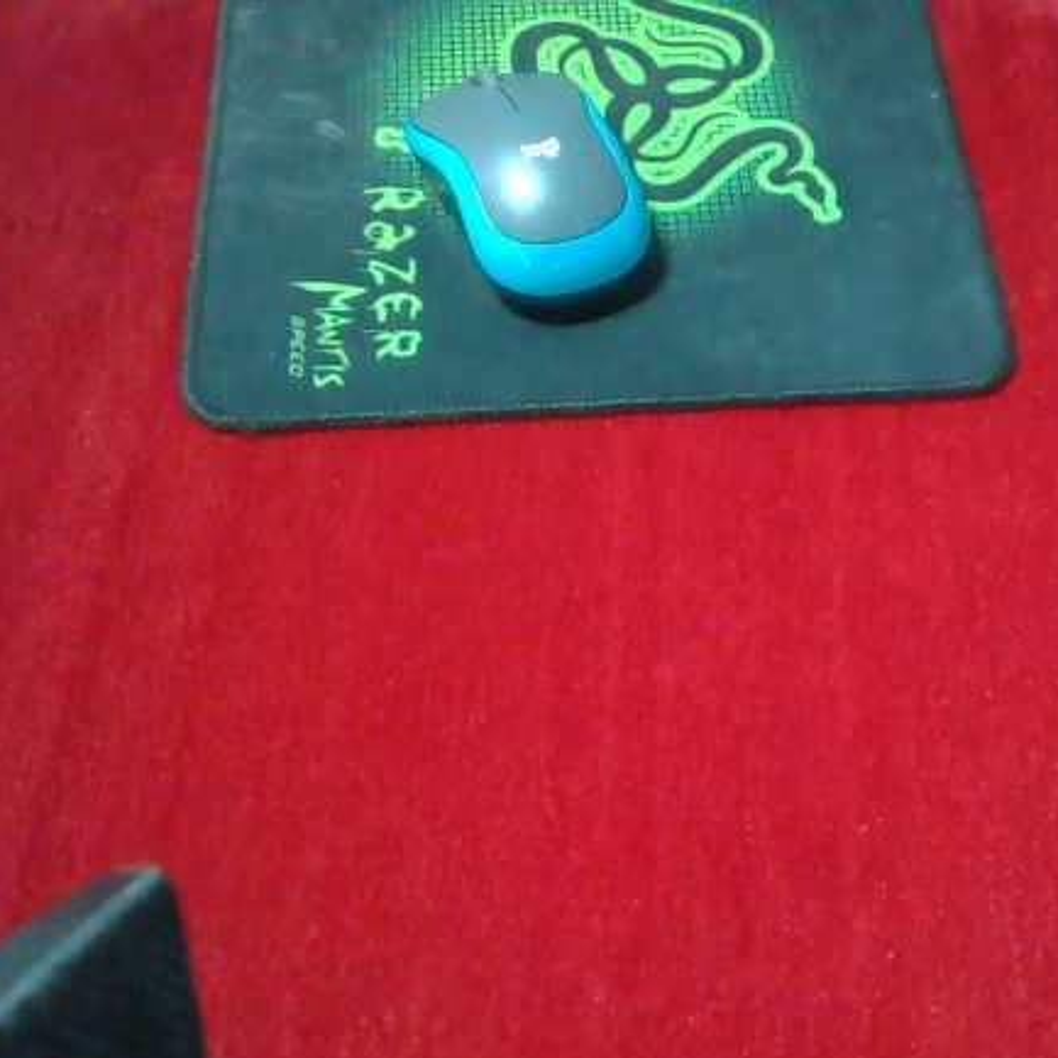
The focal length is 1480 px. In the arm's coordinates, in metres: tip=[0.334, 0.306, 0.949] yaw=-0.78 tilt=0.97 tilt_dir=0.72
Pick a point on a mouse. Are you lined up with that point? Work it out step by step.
Mouse: at (533, 184)
Where the gripper would land, going straight down: below the image
Gap right in the image ≈ -0.044 m
Gap up in the image ≈ 0.289 m
Image right, in the arm's axes = (cos(yaw), sin(yaw)) = (cos(-0.78), sin(-0.78)) = (0.711, -0.703)
Image up, in the arm's axes = (-sin(yaw), cos(yaw)) = (0.703, 0.711)
Move = gap right * image right + gap up * image up = -0.044 * (0.711, -0.703) + 0.289 * (0.703, 0.711) = (0.172, 0.236) m
Target = tip + move = (0.334, 0.306) + (0.172, 0.236) = (0.506, 0.542) m
Length of the move = sqrt(0.172^2 + 0.236^2) = 0.292 m
Lined up (within 0.02 m)? 0.292 >= 0.02, so no
